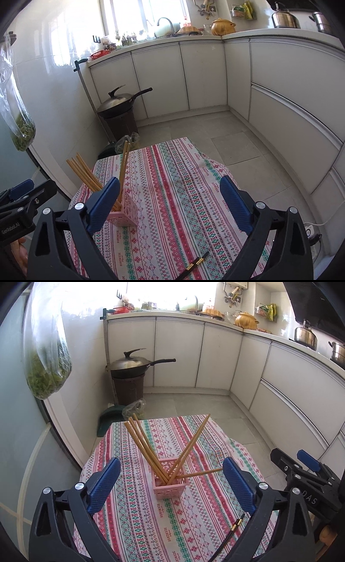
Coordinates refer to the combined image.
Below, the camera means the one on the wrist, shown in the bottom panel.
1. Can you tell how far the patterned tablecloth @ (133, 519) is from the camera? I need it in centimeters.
~26.2 centimeters
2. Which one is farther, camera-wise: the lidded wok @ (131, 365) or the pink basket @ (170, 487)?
the lidded wok
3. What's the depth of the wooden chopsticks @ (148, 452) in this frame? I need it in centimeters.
~27.4 centimeters
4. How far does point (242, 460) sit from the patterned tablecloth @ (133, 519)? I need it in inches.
~15.9 inches
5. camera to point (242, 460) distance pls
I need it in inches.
~16.8 inches
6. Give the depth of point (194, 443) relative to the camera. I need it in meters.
~0.284 meters
